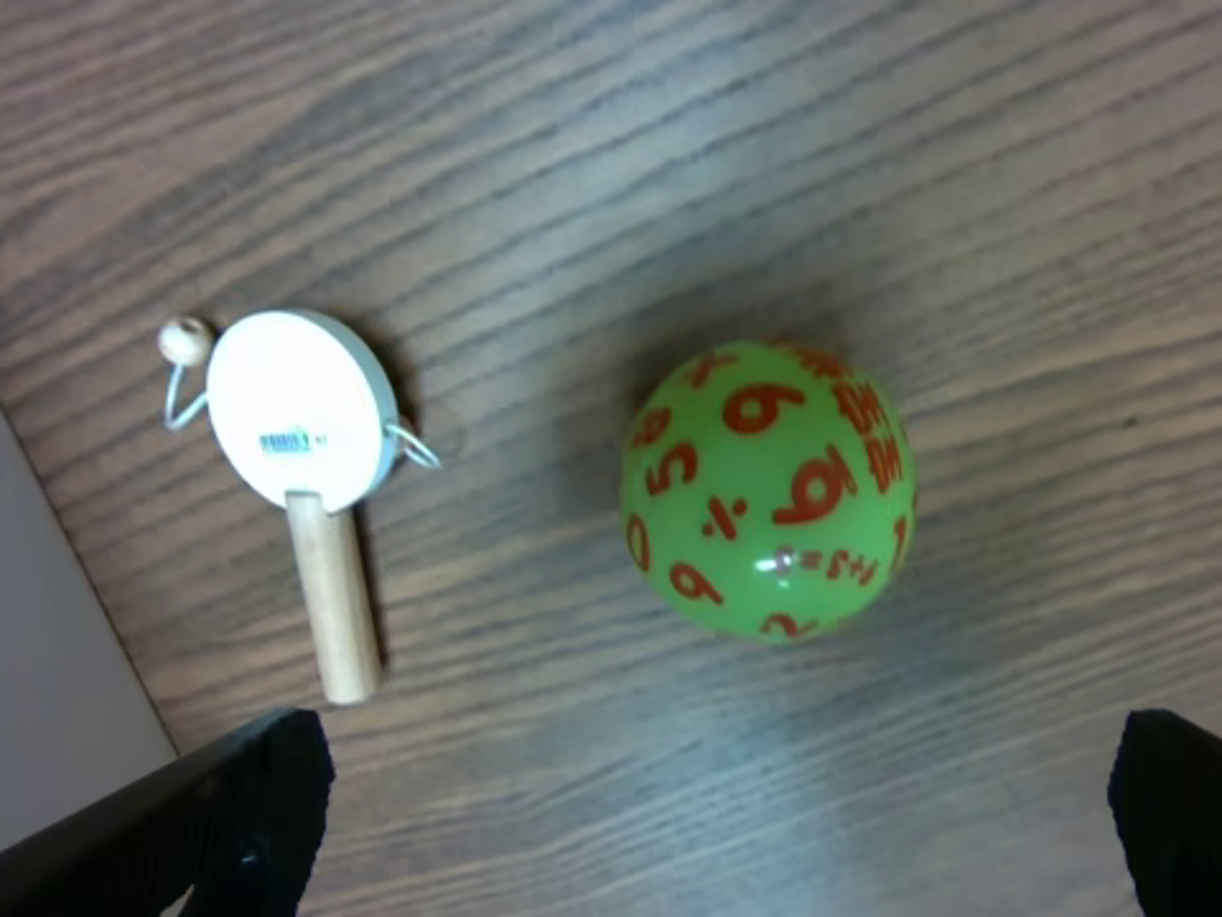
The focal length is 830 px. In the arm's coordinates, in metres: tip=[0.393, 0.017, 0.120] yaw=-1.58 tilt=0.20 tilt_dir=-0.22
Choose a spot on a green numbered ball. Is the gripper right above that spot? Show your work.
Green numbered ball: pixel (770, 459)
Going straight down, the gripper lands at: (694, 560)
Gap right in the image ~ 0.014 m
Gap up in the image ~ 0.019 m
Image right, in the arm's axes = (cos(yaw), sin(yaw)) = (cos(-1.58), sin(-1.58)) = (-0.009, -1.000)
Image up, in the arm's axes = (-sin(yaw), cos(yaw)) = (1.000, -0.009)
Move = gap right * image right + gap up * image up = 0.014 * (-0.009, -1.000) + 0.019 * (1.000, -0.009) = (0.019, -0.014) m
Goal = tip + move = (0.393, 0.017) + (0.019, -0.014) = (0.412, 0.003) m
Length of the move = sqrt(0.019**2 + (-0.014)**2) = 0.024 m
Lined up (within 0.02 m)? 0.024 >= 0.02, so no
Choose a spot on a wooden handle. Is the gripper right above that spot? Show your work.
Wooden handle: pixel (322, 533)
Going straight down, the gripper lands at: (694, 560)
Gap right in the image ~ -0.092 m
Gap up in the image ~ -0.013 m, after correcting for the viewing angle (in raw pixels, the point is above the landing spot)
Image right, in the arm's axes = (cos(yaw), sin(yaw)) = (cos(-1.58), sin(-1.58)) = (-0.009, -1.000)
Image up, in the arm's axes = (-sin(yaw), cos(yaw)) = (1.000, -0.009)
Move = gap right * image right + gap up * image up = -0.092 * (-0.009, -1.000) + (-0.013) * (1.000, -0.009) = (-0.012, 0.092) m
Goal = tip + move = (0.393, 0.017) + (-0.012, 0.092) = (0.381, 0.109) m
Length of the move = sqrt((-0.012)**2 + 0.092**2) = 0.093 m
Lined up (within 0.02 m)? 0.093 >= 0.02, so no
